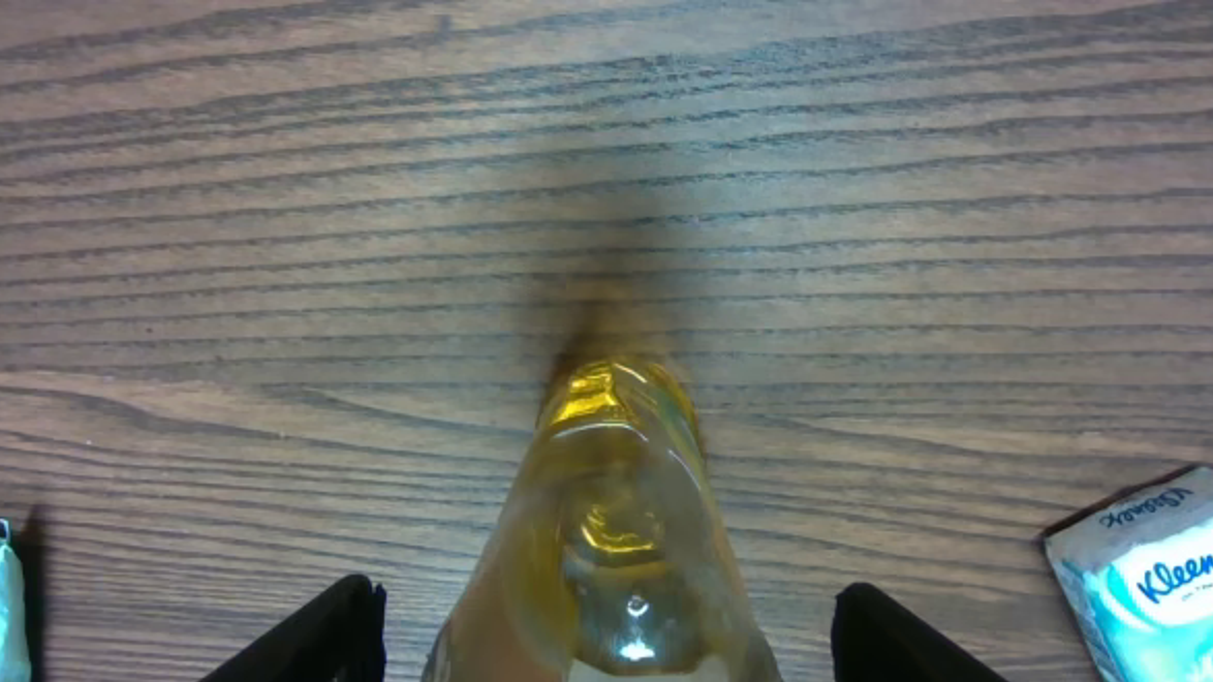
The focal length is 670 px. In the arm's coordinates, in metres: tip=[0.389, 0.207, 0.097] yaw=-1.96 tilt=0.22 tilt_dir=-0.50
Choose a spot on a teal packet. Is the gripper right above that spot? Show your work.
Teal packet: pixel (1172, 565)
Going straight down, the gripper lands at: (617, 416)
Offset right in the image ≈ 0.146 m
Offset up in the image ≈ -0.033 m
Image right, in the arm's axes = (cos(yaw), sin(yaw)) = (cos(-1.96), sin(-1.96)) = (-0.379, -0.925)
Image up, in the arm's axes = (-sin(yaw), cos(yaw)) = (0.925, -0.379)
Move = offset right * image right + offset up * image up = 0.146 * (-0.379, -0.925) + (-0.033) * (0.925, -0.379) = (-0.086, -0.123) m
New position = tip + move = (0.389, 0.207) + (-0.086, -0.123) = (0.303, 0.084) m
Length of the move = sqrt((-0.086)^2 + (-0.123)^2) = 0.150 m
Lined up (within 0.02 m)? 0.150 >= 0.02, so no
